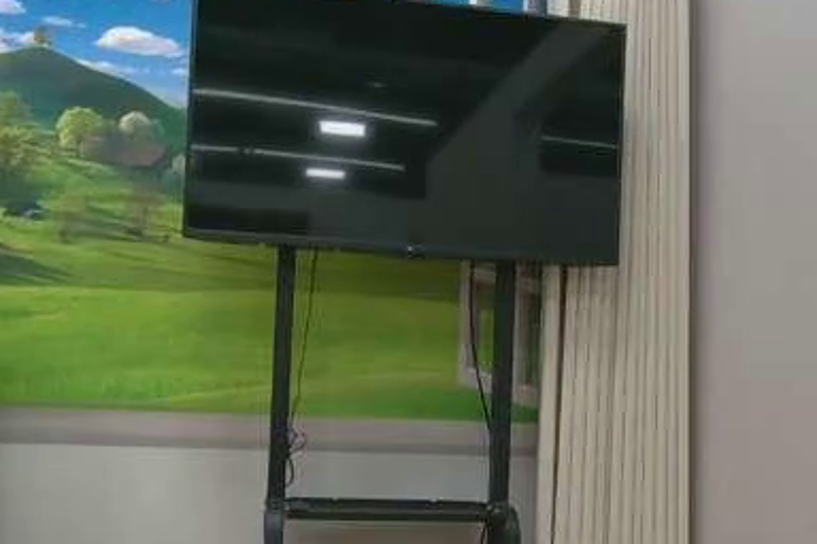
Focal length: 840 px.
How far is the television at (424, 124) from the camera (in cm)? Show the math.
Physical size ≈ 94.4 cm
Opposite edges: (187, 105), (622, 141)
Size in pixels = √((622 - 187)² + (141 - 105)²) = 436 px
Distance = focal length × physical size / size in pixels = 840 × 94.4 / 436 = 181.9 cm
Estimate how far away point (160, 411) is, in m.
1.951
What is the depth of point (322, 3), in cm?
175.6
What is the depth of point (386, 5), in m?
1.782
